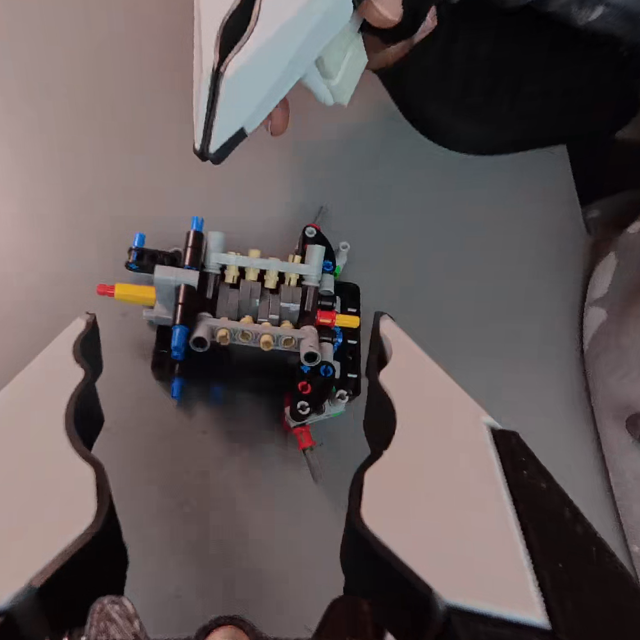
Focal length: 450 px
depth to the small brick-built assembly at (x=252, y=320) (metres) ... 0.174
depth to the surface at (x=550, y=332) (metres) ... 0.255
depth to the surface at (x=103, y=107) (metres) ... 0.235
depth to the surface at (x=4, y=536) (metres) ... 0.058
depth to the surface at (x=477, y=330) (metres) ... 0.242
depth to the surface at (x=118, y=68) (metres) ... 0.250
